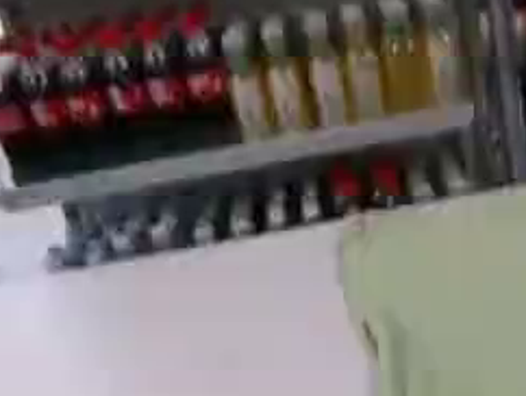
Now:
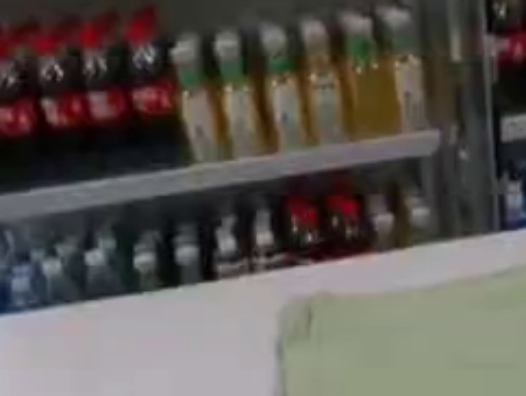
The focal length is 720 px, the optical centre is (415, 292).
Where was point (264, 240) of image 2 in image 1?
[311, 213]
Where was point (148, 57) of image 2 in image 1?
[202, 46]
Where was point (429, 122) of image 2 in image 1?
[463, 97]
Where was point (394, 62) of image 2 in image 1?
[429, 40]
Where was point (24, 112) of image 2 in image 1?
[93, 100]
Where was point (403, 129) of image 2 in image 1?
[438, 104]
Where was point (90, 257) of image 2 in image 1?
[154, 232]
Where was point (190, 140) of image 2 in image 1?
[240, 121]
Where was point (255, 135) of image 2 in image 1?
[300, 115]
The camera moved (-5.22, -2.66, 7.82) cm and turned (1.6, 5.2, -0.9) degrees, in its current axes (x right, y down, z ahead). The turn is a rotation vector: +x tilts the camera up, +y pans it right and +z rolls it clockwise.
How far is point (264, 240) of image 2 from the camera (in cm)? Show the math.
In image 1: (311, 213)
Lens distortion: small
Without the rotation = (311, 213) rotated by (-1.6, -5.2, 0.9) degrees = (245, 230)
Parallax in x = 245 - 264 = -19 px
Pixels from centre = 245 - 415 = -170 px
Depth = (focal length * move right - pixels from centre * move ahead) / parallax = (720 * (-5.22) - (-170) * 7.82) / (-19) = (-3758.4 - (-1329.4)) / (-19) = -2429 / (-19) = 127.8 cm
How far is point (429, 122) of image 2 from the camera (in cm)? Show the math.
In image 1: (463, 97)
Lens distortion: small
Without the rotation = (463, 97) rotated by (-1.6, -5.2, 0.9) degrees = (400, 119)
Parallax in x = 400 - 429 = -29 px
Pixels from centre = 400 - 415 = -15 px
Depth = (focal length * move right - pixels from centre * move ahead) / parallax = (720 * (-5.22) - (-15) * 7.82) / (-29) = (-3758.4 - (-117.3)) / (-29) = -3641.1 / (-29) = 125.6 cm
